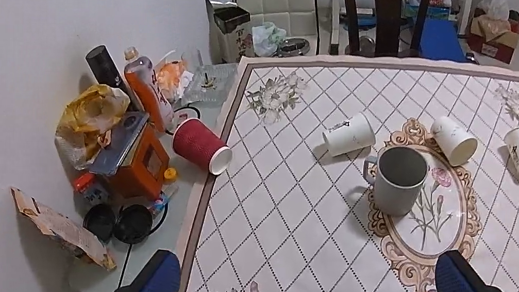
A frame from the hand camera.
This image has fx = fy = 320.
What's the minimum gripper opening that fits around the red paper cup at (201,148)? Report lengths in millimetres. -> 74 millimetres
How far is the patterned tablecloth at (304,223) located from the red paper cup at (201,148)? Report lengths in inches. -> 9.6 inches
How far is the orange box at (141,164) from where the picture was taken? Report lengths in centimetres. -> 54.7 centimetres
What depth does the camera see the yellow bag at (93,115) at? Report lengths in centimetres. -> 53.9 centimetres
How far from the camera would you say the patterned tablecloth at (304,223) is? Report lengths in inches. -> 21.5 inches
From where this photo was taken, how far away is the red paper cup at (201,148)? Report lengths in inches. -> 23.2 inches
